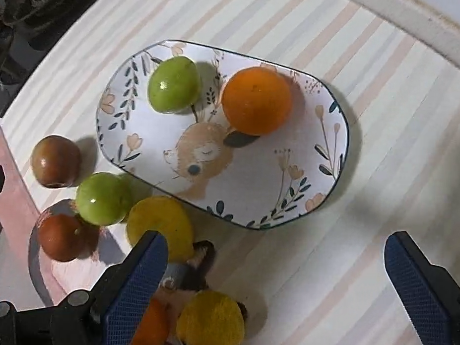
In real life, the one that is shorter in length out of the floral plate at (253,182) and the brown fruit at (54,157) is the brown fruit.
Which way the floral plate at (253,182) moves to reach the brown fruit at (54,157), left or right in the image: left.
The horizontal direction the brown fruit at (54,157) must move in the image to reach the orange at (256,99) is right.
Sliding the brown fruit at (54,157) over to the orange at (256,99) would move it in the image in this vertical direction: up.
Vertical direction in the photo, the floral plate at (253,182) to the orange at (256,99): up.
